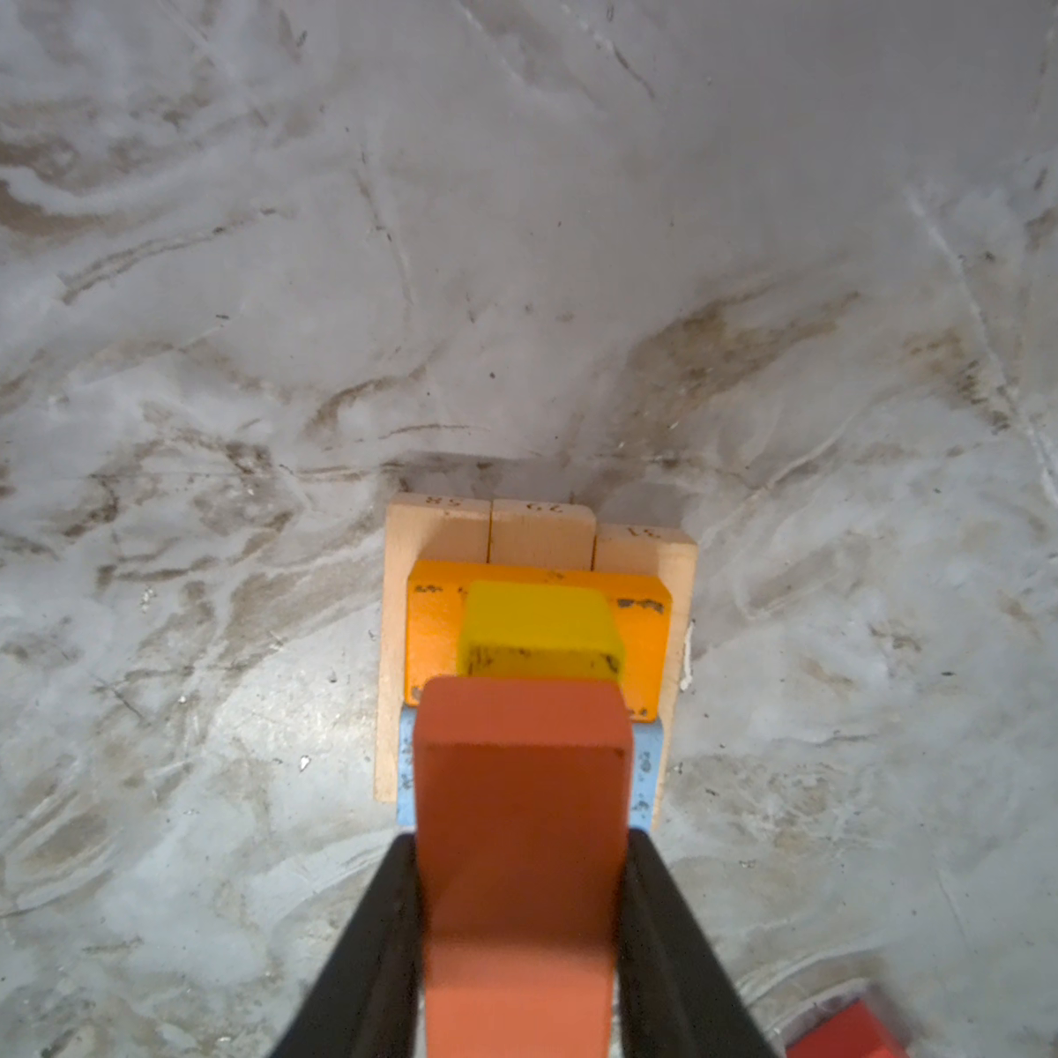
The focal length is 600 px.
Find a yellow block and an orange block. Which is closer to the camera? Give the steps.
Yellow block: pixel (536, 629), depth ~ 10.8 cm
Orange block: pixel (525, 747), depth ~ 7.8 cm
Compare the depths: 7.8 < 10.8
Closer: orange block
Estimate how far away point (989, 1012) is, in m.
0.20
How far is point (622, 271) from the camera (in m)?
0.14
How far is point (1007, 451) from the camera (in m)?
0.15
